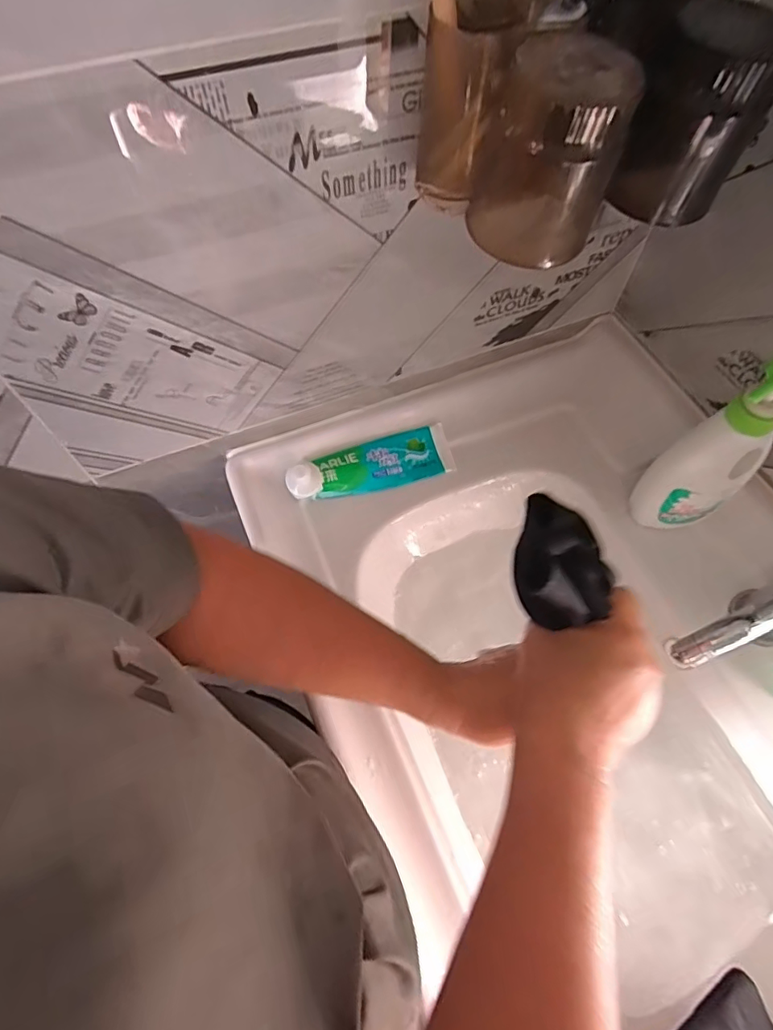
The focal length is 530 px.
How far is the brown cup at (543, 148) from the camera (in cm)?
31.1
